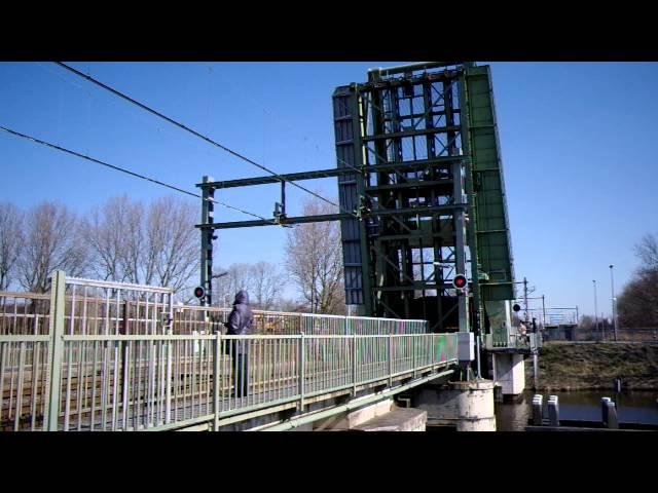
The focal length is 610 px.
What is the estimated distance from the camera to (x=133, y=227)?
3294 centimetres

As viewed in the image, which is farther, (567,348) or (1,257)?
(567,348)

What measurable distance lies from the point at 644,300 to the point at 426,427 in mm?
44249

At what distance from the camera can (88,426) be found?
180 inches

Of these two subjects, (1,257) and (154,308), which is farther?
(1,257)

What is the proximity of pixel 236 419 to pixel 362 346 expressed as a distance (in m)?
4.34

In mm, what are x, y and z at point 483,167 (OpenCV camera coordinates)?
(5432, -2761, 21453)

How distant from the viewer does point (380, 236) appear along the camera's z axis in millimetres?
20312

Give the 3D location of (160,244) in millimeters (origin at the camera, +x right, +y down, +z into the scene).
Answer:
(-9370, -86, 34062)

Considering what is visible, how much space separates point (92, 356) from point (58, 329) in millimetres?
436

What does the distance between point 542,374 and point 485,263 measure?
18.2m

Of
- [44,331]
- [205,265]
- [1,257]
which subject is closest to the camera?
[44,331]

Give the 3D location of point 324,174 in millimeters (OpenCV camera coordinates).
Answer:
(-133, -2079, 17531)

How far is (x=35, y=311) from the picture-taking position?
7.01 m

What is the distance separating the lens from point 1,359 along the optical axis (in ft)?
12.2

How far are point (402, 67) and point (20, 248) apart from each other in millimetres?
18240

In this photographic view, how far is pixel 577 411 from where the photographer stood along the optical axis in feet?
88.2

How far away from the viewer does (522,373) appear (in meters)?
25.4

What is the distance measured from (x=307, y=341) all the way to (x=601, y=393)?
30.6 m

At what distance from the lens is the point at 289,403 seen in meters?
7.52

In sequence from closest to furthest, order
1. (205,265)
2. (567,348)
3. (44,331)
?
(44,331) < (205,265) < (567,348)

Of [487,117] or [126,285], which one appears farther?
[487,117]

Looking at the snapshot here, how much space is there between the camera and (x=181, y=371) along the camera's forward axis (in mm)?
5582
